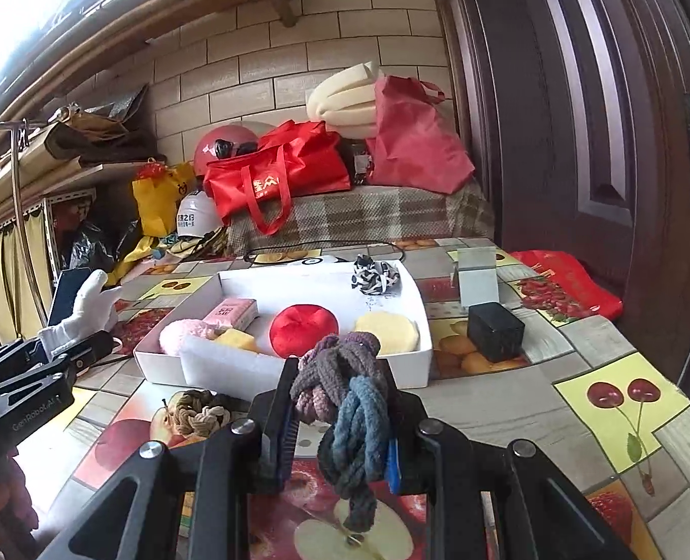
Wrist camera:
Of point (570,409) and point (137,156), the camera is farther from point (137,156).
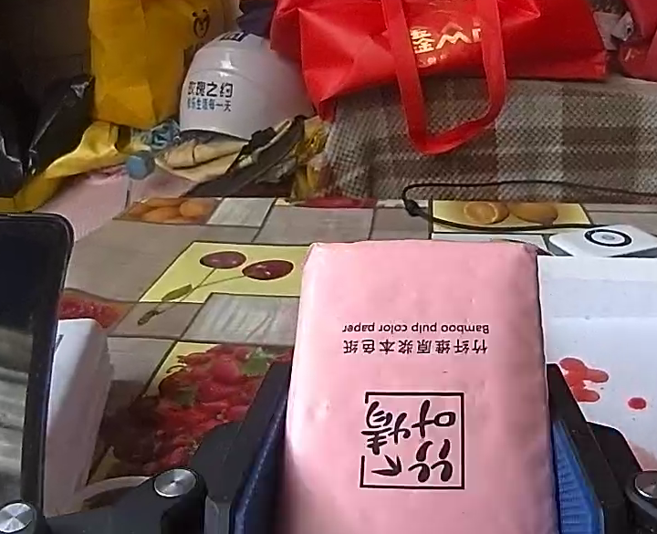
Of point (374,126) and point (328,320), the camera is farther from point (374,126).
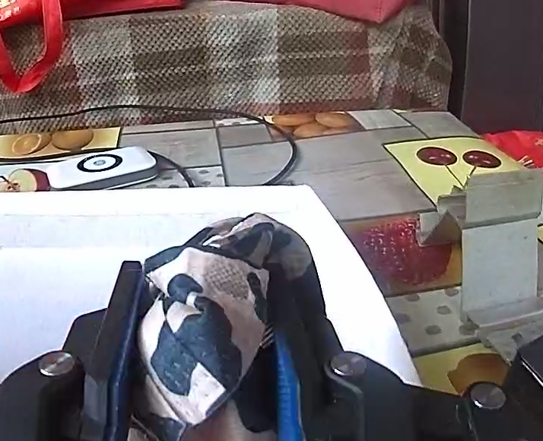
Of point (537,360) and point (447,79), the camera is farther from point (447,79).
